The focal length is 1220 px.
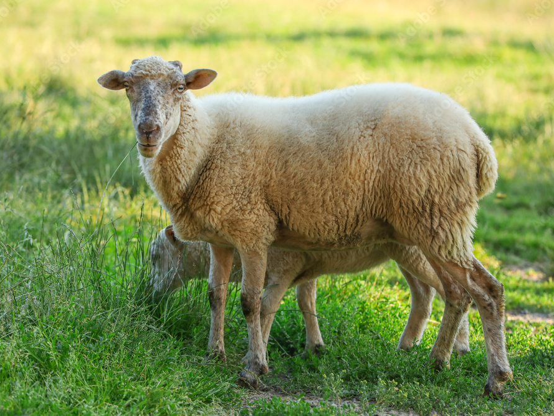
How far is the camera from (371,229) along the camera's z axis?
8087mm

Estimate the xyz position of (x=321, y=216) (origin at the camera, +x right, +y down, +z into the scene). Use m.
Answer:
(0.29, 0.05, 7.93)

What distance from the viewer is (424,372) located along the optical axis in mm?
8123

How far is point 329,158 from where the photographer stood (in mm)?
7872

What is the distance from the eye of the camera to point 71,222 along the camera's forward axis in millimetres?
11444

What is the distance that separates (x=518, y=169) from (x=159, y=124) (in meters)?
13.2

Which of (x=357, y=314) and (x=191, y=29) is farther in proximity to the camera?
(x=191, y=29)

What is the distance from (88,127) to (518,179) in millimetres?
6688

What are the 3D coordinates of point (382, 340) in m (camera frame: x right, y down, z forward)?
(0.79, 1.00, 9.19)

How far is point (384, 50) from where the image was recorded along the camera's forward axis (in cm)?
3278

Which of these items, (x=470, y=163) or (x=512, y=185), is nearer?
(x=470, y=163)

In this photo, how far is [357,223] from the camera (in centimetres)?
798

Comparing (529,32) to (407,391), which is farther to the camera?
(529,32)

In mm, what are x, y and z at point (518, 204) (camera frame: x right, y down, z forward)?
(3514, -45, 17744)

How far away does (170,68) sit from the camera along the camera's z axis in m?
7.66

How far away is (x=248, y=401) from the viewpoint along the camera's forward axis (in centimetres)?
738

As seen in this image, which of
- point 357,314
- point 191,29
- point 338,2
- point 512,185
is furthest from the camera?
point 338,2

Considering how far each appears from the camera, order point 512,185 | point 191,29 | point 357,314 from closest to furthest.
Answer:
point 357,314
point 512,185
point 191,29

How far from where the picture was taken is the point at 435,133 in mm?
7681

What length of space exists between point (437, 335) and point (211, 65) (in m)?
19.6

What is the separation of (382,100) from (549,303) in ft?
14.3

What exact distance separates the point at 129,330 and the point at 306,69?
19387mm

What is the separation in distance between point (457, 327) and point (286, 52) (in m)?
23.1
